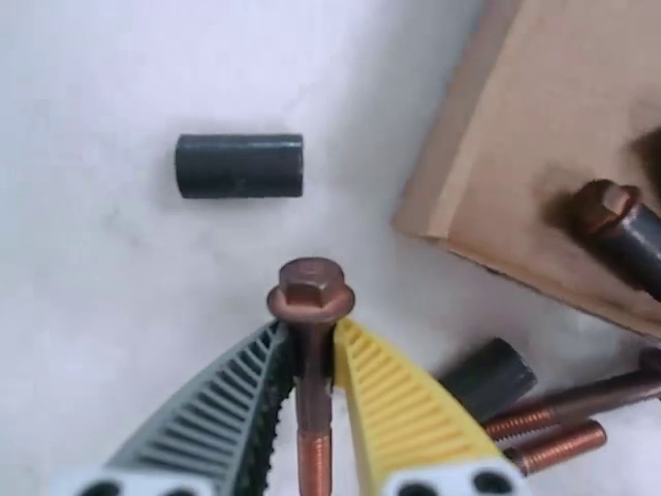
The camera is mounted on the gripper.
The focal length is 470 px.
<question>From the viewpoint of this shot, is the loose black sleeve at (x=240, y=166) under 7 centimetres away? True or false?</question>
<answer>False.</answer>
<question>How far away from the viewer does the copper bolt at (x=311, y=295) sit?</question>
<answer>11.3 centimetres.</answer>
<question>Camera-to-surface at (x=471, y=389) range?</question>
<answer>14.2 centimetres.</answer>
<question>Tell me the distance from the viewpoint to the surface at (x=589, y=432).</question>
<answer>14.7 centimetres.</answer>
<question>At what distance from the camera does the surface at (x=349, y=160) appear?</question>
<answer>14.7 centimetres.</answer>
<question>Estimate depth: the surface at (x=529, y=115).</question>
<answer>14.8 centimetres.</answer>
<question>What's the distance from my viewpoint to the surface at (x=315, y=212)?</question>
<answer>14.8 centimetres.</answer>
